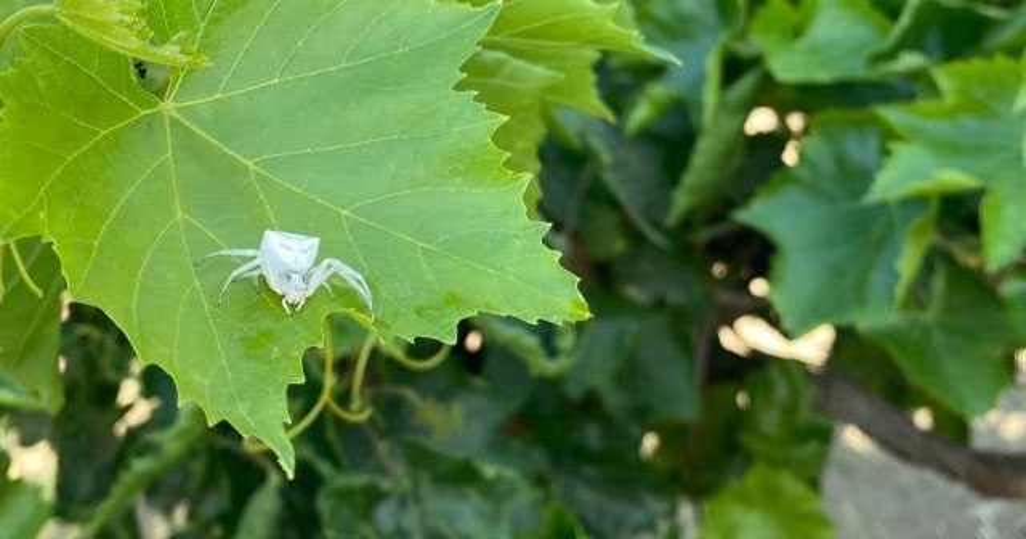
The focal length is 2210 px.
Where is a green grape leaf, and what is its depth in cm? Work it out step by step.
Position in the image: (839, 230)
Endpoints: (834, 116), (842, 323)
Apparent span = sqrt((842 - 834)^2 + (323 - 116)^2) = 207 px
Physical span ≈ 8.0 cm
Depth = focal length * physical span / apparent span = 2210 * 8.0 / 207 = 85.4 cm
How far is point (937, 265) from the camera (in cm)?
89.7
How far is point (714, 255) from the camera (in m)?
0.992
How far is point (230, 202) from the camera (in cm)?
55.1
